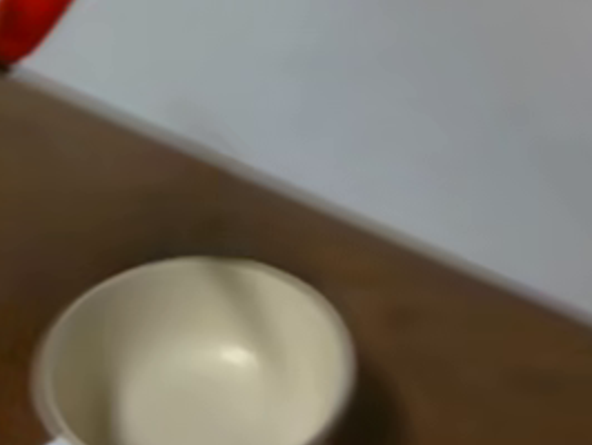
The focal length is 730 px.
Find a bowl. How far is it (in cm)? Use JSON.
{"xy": [194, 368], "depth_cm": 46.1}
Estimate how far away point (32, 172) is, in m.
0.746
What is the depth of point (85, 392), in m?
0.404
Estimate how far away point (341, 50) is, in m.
0.671
